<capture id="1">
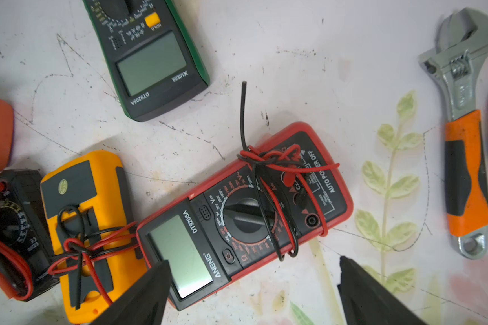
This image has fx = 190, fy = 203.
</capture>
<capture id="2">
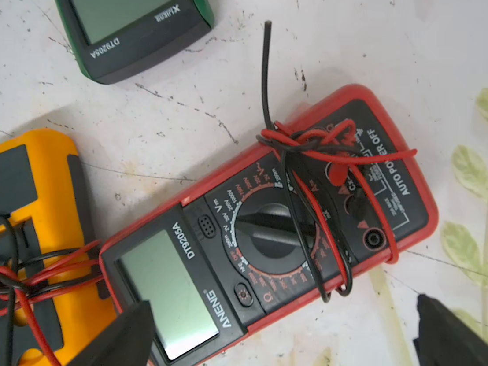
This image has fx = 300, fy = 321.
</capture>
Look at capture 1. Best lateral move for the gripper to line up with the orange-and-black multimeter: left.
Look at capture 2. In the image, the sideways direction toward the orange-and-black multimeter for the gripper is left.
